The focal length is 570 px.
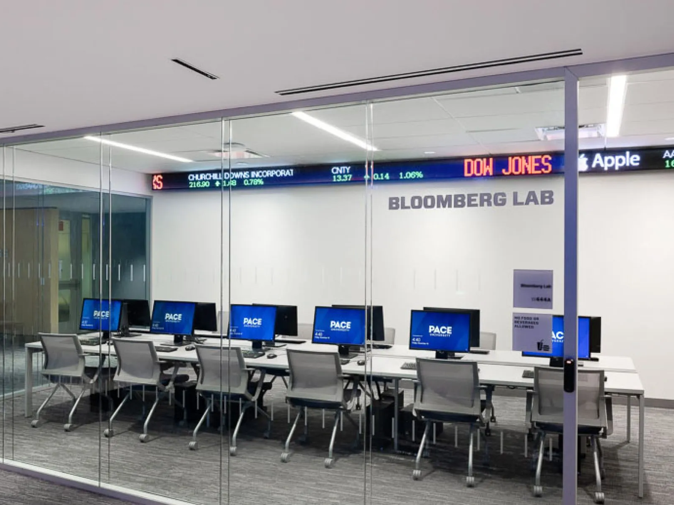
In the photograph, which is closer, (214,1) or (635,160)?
(214,1)

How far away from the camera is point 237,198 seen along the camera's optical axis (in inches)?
157

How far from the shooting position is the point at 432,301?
10.9 feet

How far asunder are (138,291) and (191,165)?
1080mm

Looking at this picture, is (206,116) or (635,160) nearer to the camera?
(206,116)

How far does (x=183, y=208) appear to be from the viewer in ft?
13.9

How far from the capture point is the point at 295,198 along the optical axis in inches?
152

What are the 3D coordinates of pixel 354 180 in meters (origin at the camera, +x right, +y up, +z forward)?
(0.11, 0.45, 3.56)

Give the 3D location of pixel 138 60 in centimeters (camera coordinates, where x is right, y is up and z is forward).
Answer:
(-98, 95, 285)

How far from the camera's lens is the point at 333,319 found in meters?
3.70

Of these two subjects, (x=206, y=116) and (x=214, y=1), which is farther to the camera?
(x=206, y=116)

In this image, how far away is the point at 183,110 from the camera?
155 inches

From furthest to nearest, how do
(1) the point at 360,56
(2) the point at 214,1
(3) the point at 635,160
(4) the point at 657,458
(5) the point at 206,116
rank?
(3) the point at 635,160, (4) the point at 657,458, (5) the point at 206,116, (1) the point at 360,56, (2) the point at 214,1

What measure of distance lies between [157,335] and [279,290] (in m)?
1.10

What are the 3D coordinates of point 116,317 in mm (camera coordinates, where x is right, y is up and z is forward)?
(-1715, -508, 4521)

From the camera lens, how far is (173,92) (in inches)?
136

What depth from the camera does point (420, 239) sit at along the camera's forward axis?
10.8ft

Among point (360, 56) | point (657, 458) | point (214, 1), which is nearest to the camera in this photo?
point (214, 1)

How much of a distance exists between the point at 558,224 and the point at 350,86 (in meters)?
1.42

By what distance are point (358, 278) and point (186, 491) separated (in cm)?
203

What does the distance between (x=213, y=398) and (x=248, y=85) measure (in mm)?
2192

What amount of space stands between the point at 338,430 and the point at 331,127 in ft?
6.37

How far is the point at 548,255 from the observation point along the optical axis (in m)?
3.02
